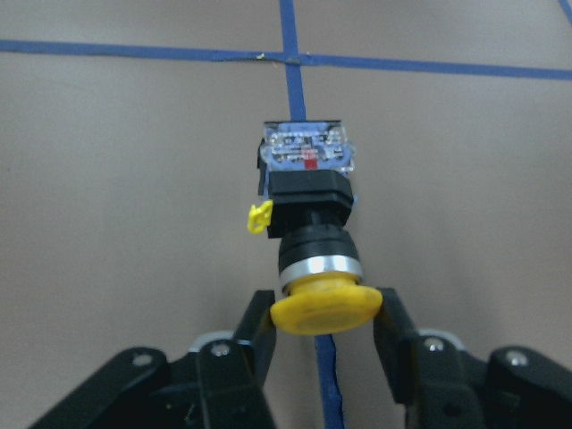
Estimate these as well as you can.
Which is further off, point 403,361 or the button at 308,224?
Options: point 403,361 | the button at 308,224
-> the button at 308,224
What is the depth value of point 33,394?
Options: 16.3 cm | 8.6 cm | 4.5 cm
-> 16.3 cm
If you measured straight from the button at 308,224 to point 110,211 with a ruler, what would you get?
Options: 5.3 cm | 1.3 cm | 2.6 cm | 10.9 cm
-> 10.9 cm
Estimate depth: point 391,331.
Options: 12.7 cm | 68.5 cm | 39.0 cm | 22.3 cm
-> 12.7 cm
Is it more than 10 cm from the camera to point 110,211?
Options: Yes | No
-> Yes
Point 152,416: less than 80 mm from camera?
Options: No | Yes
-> No
